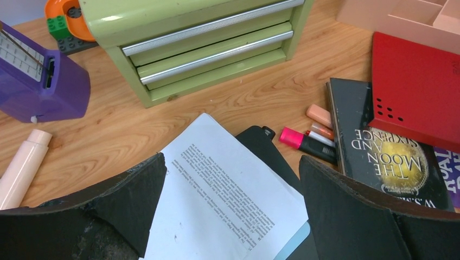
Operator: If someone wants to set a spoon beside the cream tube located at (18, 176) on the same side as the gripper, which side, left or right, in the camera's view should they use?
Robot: Right
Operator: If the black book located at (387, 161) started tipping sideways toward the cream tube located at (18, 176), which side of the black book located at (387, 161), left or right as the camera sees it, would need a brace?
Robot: Left
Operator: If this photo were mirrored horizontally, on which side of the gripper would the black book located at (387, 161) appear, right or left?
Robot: Left
